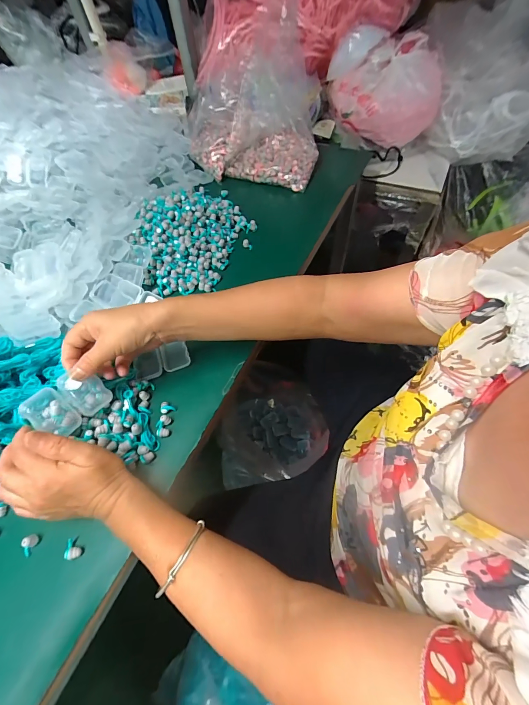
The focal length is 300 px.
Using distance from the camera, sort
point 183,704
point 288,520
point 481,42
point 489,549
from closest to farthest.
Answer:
point 489,549, point 288,520, point 183,704, point 481,42

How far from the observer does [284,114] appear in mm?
677

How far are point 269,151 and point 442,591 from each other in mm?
766

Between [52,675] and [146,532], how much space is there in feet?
0.47

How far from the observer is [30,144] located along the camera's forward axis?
62.9 centimetres

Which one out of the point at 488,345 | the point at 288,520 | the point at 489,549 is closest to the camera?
the point at 489,549

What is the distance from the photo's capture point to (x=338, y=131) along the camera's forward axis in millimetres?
785

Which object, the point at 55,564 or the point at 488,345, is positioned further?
the point at 55,564

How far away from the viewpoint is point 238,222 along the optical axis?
58.0cm

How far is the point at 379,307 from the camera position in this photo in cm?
31.7

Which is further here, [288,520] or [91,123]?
[91,123]

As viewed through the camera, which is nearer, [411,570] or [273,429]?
[411,570]

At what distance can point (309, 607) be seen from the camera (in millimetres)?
239

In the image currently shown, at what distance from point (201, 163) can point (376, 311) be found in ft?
1.90

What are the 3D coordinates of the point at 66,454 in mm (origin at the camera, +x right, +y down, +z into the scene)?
(-184, 95, 282)

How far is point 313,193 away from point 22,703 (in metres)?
0.81

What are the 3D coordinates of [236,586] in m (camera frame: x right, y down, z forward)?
(-0.023, 0.192, 0.249)

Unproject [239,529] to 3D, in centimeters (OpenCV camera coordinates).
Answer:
(-4.0, 28.6, 48.9)

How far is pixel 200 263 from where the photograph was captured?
51.6 cm

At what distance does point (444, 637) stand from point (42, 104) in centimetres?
102.8

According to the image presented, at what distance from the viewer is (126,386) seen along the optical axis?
38.7 cm

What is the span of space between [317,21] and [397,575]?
1.04m

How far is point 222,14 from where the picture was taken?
684 millimetres
